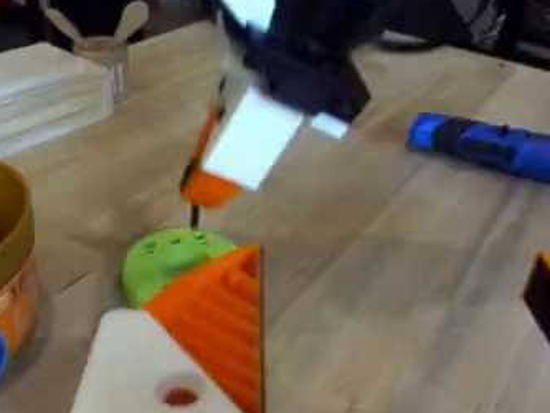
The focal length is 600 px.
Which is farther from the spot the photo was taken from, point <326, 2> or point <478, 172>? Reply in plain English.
Between point <478, 172> and point <326, 2>, the one that lies farther from the camera is point <478, 172>.
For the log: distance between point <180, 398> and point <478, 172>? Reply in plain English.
The straight-line distance between point <180, 398> and point <478, 172> is 55.8 cm.
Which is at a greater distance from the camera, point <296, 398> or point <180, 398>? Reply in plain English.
Between point <296, 398> and point <180, 398>, the one lying at greater depth is point <296, 398>.
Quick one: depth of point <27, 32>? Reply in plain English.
The z-distance from the camera to point <27, 32> is 294.1 cm.
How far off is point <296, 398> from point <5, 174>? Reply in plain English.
The distance from point <5, 174> to point <296, 398> is 21.9 cm.
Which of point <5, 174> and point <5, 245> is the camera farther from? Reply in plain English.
Between point <5, 174> and point <5, 245>, the greater distance from the camera belongs to point <5, 174>.
